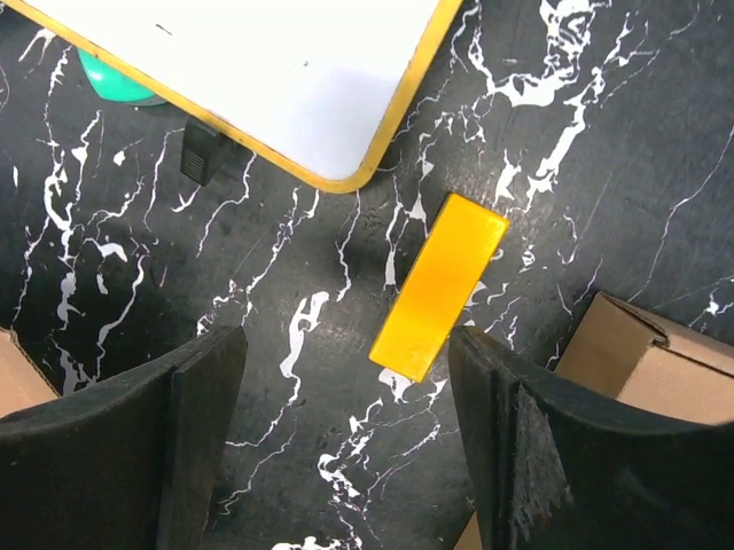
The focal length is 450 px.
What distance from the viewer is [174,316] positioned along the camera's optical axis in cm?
24.0

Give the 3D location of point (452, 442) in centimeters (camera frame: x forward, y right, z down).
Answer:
(23.9, 4.5, 8.7)

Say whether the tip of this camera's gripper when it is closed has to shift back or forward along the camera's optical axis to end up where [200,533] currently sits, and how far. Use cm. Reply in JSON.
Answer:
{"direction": "back", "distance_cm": 3.8}

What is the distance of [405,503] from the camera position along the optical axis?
251mm

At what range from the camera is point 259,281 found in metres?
0.23

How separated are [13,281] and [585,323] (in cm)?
30.0

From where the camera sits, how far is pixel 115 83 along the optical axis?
0.20m

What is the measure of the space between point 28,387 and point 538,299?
21.5 centimetres

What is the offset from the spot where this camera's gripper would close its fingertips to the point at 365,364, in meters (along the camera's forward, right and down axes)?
(0.085, 0.007, 0.028)

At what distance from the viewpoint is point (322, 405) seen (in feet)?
0.80

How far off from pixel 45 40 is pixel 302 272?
16.5 cm

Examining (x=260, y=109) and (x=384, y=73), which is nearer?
(x=384, y=73)

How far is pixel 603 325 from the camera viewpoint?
0.633 ft

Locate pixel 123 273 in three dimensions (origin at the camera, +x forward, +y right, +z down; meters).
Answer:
(0.237, -0.129, -0.003)

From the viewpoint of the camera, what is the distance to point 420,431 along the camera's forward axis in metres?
0.24

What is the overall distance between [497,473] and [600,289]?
14.5cm

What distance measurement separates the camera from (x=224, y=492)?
26.3 cm

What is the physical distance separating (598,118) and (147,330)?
24.6 cm

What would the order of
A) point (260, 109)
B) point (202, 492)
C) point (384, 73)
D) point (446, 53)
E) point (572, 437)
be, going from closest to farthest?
point (572, 437) < point (202, 492) < point (384, 73) < point (260, 109) < point (446, 53)

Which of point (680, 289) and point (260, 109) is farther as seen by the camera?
point (680, 289)

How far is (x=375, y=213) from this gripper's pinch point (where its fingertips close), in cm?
8.3

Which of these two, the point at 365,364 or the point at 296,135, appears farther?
the point at 365,364

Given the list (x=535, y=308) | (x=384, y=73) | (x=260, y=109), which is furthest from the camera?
(x=535, y=308)

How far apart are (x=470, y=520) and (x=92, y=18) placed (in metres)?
0.30

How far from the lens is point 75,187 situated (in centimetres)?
22.9

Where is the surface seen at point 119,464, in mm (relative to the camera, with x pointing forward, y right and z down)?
(73, -41, 30)

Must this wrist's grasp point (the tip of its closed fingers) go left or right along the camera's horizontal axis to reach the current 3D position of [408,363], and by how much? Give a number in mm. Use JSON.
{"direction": "right", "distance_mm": 28}
